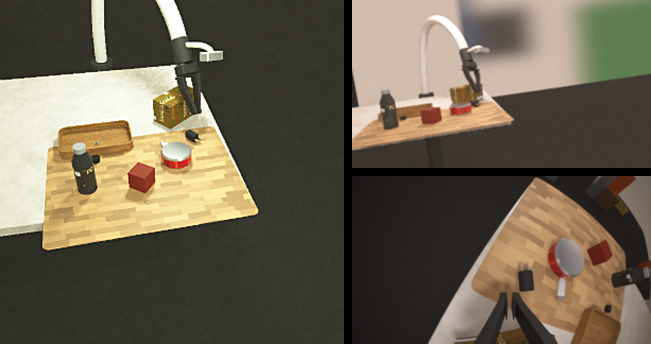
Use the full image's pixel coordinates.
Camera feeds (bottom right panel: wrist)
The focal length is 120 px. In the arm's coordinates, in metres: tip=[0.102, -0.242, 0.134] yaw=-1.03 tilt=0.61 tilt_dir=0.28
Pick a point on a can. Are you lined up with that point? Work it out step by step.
Can: pixel (565, 258)
Spot straight below the gripper: (500, 298)
Error right in the picture ≈ 0.122 m
Error up in the picture ≈ 0.070 m
Picture right, in the arm's axes = (cos(yaw), sin(yaw)) = (cos(-1.03), sin(-1.03)) = (0.515, -0.857)
Picture up, in the arm's axes = (-sin(yaw), cos(yaw)) = (0.857, 0.515)
Move = error right · picture right + error up · picture up = 0.122 · (0.515, -0.857) + 0.070 · (0.857, 0.515) = (0.123, -0.069) m
Goal = tip + move = (0.102, -0.242) + (0.123, -0.069) = (0.225, -0.311) m
Distance to move = √(0.123² + (-0.069)²) = 0.141 m
Lined up (within 0.02 m)? 0.141 ≥ 0.02, so no
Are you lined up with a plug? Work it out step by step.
Plug: pixel (526, 279)
Spot straight below the gripper: (500, 298)
Error right in the picture ≈ 0.037 m
Error up in the picture ≈ 0.031 m
Picture right, in the arm's axes = (cos(yaw), sin(yaw)) = (cos(-1.03), sin(-1.03)) = (0.515, -0.857)
Picture up, in the arm's axes = (-sin(yaw), cos(yaw)) = (0.857, 0.515)
Move = error right · picture right + error up · picture up = 0.037 · (0.515, -0.857) + 0.031 · (0.857, 0.515) = (0.046, -0.016) m
Goal = tip + move = (0.102, -0.242) + (0.046, -0.016) = (0.148, -0.258) m
Distance to move = √(0.046² + (-0.016)²) = 0.049 m
Lined up (within 0.02 m)? 0.049 ≥ 0.02, so no
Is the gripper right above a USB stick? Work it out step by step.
USB stick: pixel (561, 289)
Spot straight below the gripper: (500, 298)
Error right in the picture ≈ 0.124 m
Error up in the picture ≈ 0.012 m
Picture right, in the arm's axes = (cos(yaw), sin(yaw)) = (cos(-1.03), sin(-1.03)) = (0.515, -0.857)
Picture up, in the arm's axes = (-sin(yaw), cos(yaw)) = (0.857, 0.515)
Move = error right · picture right + error up · picture up = 0.124 · (0.515, -0.857) + 0.012 · (0.857, 0.515) = (0.074, -0.100) m
Goal = tip + move = (0.102, -0.242) + (0.074, -0.100) = (0.176, -0.342) m
Distance to move = √(0.074² + (-0.100)²) = 0.124 m
Lined up (within 0.02 m)? 0.124 ≥ 0.02, so no
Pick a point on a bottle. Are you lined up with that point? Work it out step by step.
Bottle: pixel (629, 277)
Spot straight below the gripper: (500, 298)
Error right in the picture ≈ 0.366 m
Error up in the picture ≈ 0.019 m
Picture right, in the arm's axes = (cos(yaw), sin(yaw)) = (cos(-1.03), sin(-1.03)) = (0.515, -0.857)
Picture up, in the arm's axes = (-sin(yaw), cos(yaw)) = (0.857, 0.515)
Move = error right · picture right + error up · picture up = 0.366 · (0.515, -0.857) + 0.019 · (0.857, 0.515) = (0.205, -0.304) m
Goal = tip + move = (0.102, -0.242) + (0.205, -0.304) = (0.307, -0.546) m
Distance to move = √(0.205² + (-0.304)²) = 0.367 m
Lined up (within 0.02 m)? 0.367 ≥ 0.02, so no
